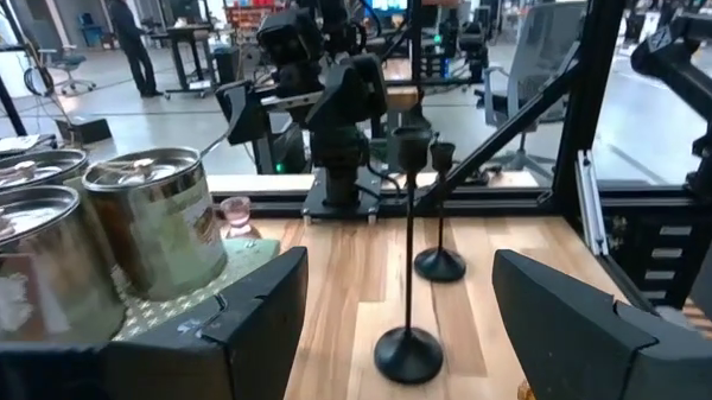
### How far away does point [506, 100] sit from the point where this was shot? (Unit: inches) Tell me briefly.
Point [506, 100] sits 96.1 inches from the camera.

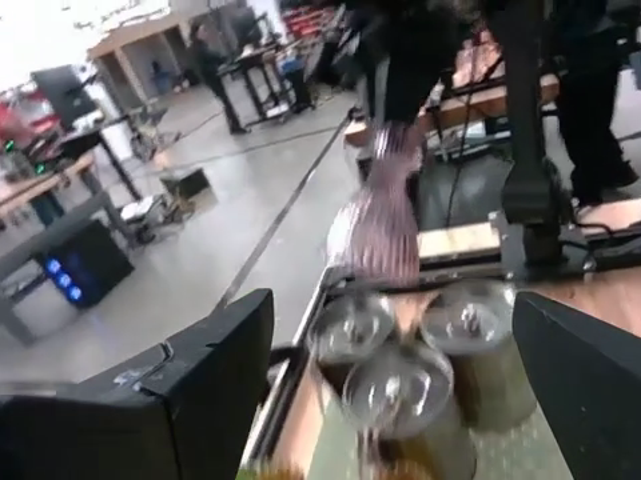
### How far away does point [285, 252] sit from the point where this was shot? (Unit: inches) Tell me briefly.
Point [285, 252] sits 118.4 inches from the camera.

